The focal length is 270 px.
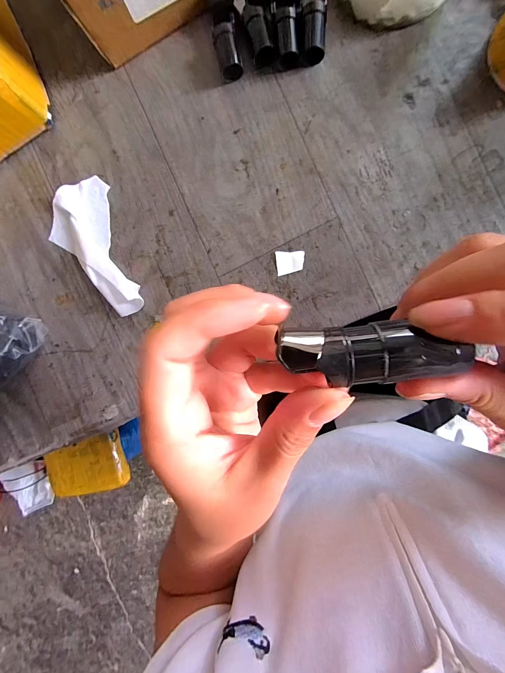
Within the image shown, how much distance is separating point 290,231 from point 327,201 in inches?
1.70

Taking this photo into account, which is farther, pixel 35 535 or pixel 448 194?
pixel 35 535

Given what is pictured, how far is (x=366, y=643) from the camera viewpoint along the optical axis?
0.519 feet

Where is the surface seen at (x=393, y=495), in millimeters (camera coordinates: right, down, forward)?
(116, 131, 226)

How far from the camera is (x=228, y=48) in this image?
9.54 inches

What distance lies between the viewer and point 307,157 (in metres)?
0.256

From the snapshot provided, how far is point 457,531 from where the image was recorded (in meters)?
0.183

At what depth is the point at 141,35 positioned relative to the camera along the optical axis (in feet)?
0.843

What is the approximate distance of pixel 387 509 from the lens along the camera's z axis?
220 mm

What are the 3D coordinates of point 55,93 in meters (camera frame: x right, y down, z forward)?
(-0.205, -0.253, 0.285)

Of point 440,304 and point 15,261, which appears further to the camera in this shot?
point 15,261

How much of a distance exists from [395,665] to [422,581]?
4.7 centimetres

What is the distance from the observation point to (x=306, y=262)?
0.262m

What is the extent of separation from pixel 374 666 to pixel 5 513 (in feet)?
5.543

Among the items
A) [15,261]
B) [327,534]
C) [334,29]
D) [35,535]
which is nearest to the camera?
[327,534]

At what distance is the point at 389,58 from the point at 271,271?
0.685 feet

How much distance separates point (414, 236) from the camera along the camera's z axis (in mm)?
246

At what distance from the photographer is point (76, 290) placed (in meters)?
0.296

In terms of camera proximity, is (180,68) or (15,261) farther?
(15,261)

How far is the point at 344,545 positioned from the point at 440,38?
1.396ft

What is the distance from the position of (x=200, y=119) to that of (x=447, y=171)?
233 mm

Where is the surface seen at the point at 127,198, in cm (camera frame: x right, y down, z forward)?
(-12.9, -14.2, 28.2)

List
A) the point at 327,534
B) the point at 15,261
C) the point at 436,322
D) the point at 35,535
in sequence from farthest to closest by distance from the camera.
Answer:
the point at 35,535 → the point at 15,261 → the point at 327,534 → the point at 436,322
